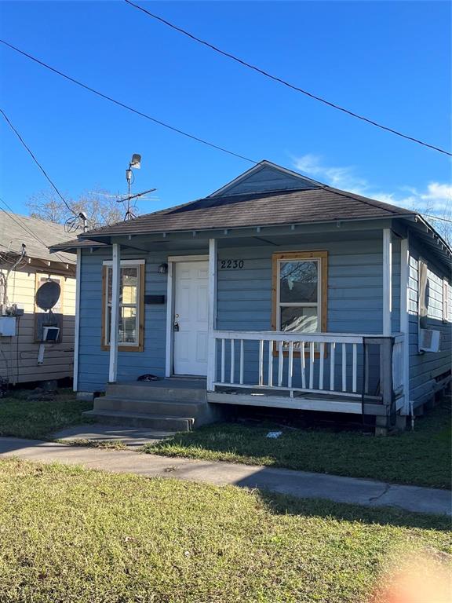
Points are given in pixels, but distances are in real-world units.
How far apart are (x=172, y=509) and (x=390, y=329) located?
4.22 metres

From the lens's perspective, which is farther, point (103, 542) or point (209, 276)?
point (209, 276)

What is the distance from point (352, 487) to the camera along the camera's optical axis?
5332mm

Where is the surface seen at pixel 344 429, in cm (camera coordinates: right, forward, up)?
(167, 800, -182)

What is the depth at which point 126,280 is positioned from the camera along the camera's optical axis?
10703 mm

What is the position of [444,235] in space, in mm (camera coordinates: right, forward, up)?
(11855, 30672, 3597)

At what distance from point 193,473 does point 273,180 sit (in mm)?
6028

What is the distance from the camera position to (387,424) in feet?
24.0

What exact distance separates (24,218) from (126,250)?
19.4 feet

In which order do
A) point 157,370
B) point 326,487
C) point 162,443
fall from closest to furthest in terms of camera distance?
point 326,487, point 162,443, point 157,370

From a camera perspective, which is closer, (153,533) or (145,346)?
(153,533)

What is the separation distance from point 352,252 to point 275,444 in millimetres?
3347

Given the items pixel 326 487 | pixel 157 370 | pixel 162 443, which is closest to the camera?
pixel 326 487

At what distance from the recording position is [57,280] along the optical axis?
13.5m

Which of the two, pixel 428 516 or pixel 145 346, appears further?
pixel 145 346

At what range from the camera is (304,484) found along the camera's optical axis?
5371mm

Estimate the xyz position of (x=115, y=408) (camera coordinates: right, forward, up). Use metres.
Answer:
(-1.70, 8.70, -1.65)

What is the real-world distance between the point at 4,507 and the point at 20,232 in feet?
33.5

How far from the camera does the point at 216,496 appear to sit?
4824 mm

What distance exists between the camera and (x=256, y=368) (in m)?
9.36

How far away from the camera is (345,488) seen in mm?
5277

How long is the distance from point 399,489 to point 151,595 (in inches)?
119

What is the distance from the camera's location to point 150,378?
9.97m
